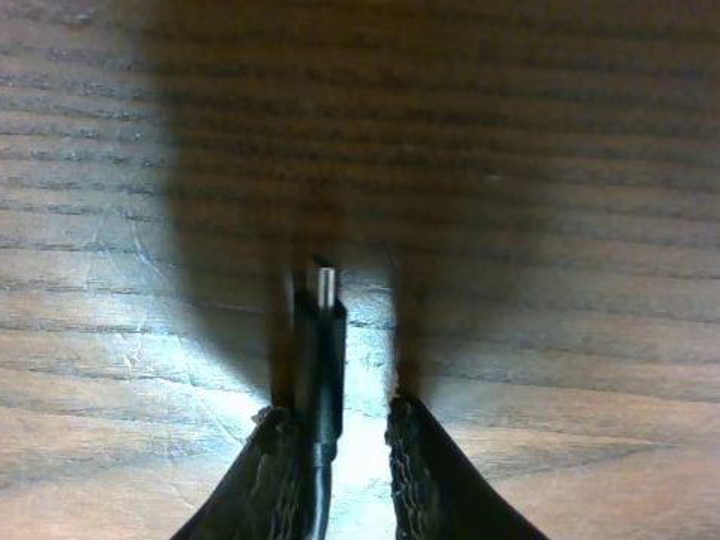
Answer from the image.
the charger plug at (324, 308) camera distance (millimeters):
82
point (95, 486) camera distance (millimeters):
104
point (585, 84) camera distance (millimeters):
66
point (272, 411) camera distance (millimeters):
94
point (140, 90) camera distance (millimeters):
63
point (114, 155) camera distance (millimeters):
67
